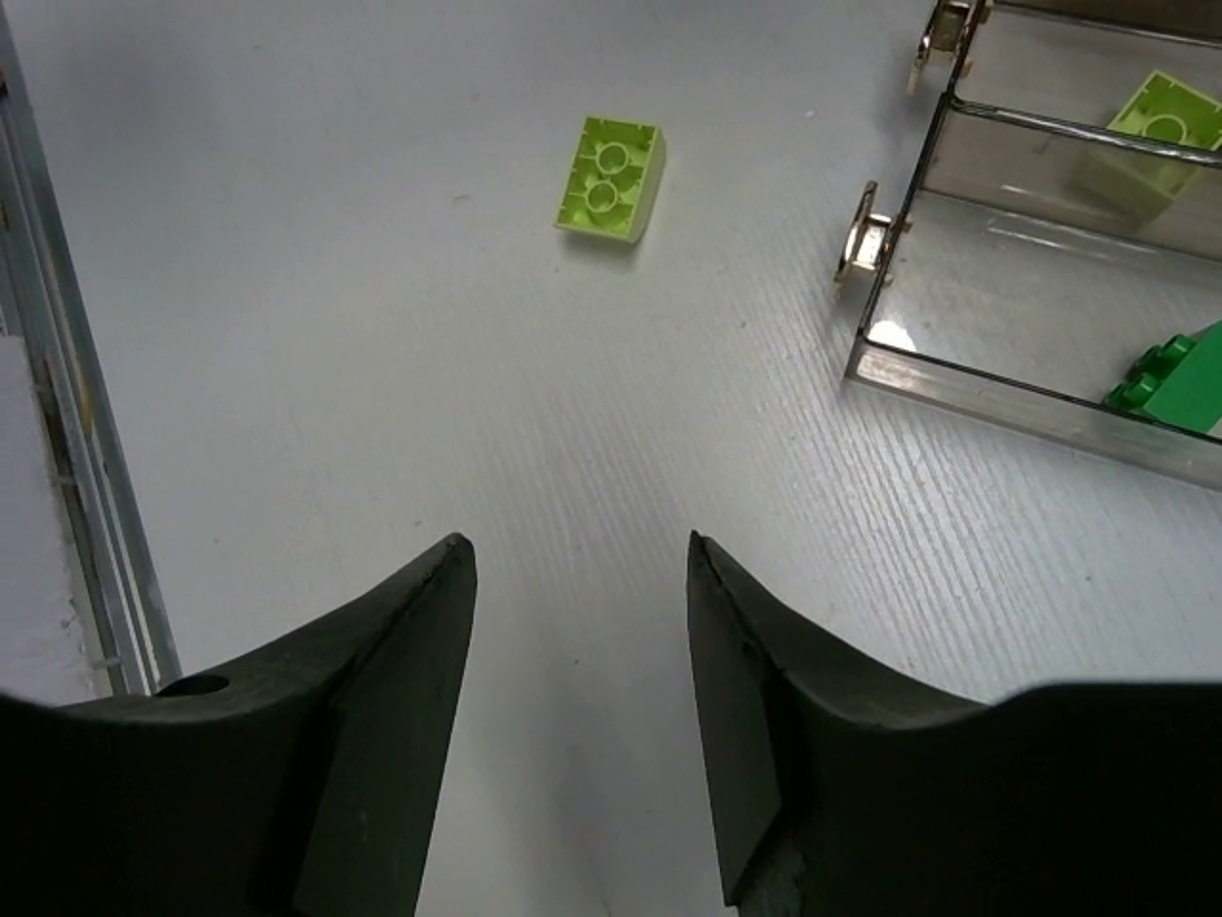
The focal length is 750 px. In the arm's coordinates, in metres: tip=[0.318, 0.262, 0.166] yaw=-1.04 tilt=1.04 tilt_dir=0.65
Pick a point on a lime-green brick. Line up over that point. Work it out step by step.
Lime-green brick: at (1173, 113)
Where the gripper would land: (674, 565)
Gap right in the picture ≈ 0.173 m
Gap up in the picture ≈ 0.150 m
Picture right, in the arm's axes = (cos(yaw), sin(yaw)) = (cos(-1.04), sin(-1.04)) = (0.506, -0.862)
Picture up, in the arm's axes = (-sin(yaw), cos(yaw)) = (0.862, 0.506)
Move = gap right · picture right + gap up · picture up = 0.173 · (0.506, -0.862) + 0.150 · (0.862, 0.506) = (0.217, -0.073) m
New position = tip + move = (0.318, 0.262) + (0.217, -0.073) = (0.535, 0.189) m
Length of the move = √(0.217² + (-0.073)²) = 0.229 m
Lined up before moving (within 0.02 m)? 0.229 ≥ 0.02, so no
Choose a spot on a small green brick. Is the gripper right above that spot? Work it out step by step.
Small green brick: at (621, 157)
Where the gripper would land: (674, 565)
Gap right in the picture ≈ -0.018 m
Gap up in the picture ≈ 0.163 m
Picture right, in the arm's axes = (cos(yaw), sin(yaw)) = (cos(-1.04), sin(-1.04)) = (0.506, -0.862)
Picture up, in the arm's axes = (-sin(yaw), cos(yaw)) = (0.862, 0.506)
Move = gap right · picture right + gap up · picture up = -0.018 · (0.506, -0.862) + 0.163 · (0.862, 0.506) = (0.131, 0.098) m
New position = tip + move = (0.318, 0.262) + (0.131, 0.098) = (0.449, 0.360) m
Length of the move = √(0.131² + 0.098²) = 0.164 m
Lined up (within 0.02 m)? 0.164 ≥ 0.02, so no
